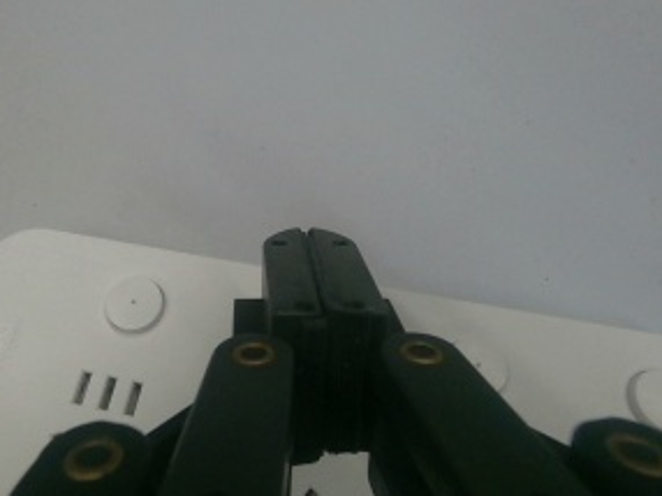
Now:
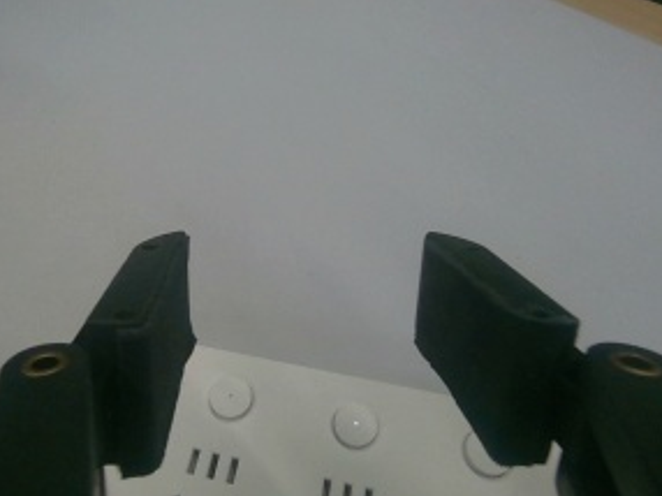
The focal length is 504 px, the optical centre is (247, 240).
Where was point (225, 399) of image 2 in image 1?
[126, 307]
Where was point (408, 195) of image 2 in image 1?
[390, 50]
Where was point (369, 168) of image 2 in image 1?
[341, 16]
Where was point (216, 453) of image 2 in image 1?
[112, 376]
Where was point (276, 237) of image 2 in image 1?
[220, 105]
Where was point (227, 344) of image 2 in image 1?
[153, 238]
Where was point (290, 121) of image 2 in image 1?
out of view
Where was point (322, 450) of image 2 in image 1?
hidden
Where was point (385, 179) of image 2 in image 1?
[361, 30]
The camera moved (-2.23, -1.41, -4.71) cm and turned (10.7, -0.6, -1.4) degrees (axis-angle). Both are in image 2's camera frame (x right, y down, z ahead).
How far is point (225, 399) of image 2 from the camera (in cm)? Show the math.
In image 1: (126, 307)
Lens distortion: small
Corrected for the turn = (126, 307) rotated by (-10.7, 0.6, 1.4) degrees = (124, 403)
Disparity in x = 124 − 225 = -101 px
Pixels from centre = 124 − 247 = -123 px
Depth = (focal length × move right − pixels from centre × move ahead) ÷ disparity = (504 × (-2.23) − (-123) × (-4.71)) ÷ (-101) = (-1123.92 − 579.33) ÷ (-101) = -1703.25 ÷ (-101) = 16.9 cm
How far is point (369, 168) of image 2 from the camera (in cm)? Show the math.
In image 1: (341, 16)
Lens distortion: small
Corrected for the turn = (341, 16) rotated by (-10.7, 0.6, 1.4) degrees = (345, 123)
Disparity in y = 123 − 168 = -45 px
Pixels from centre = 123 − 240 = -117 px
Depth = (focal length × move down − pixels from centre × move ahead) ÷ disparity = (504 × (-1.41) − (-117) × (-4.71)) ÷ (-45) = (-710.64 − 551.07) ÷ (-45) = -1261.71 ÷ (-45) = 28.0 cm
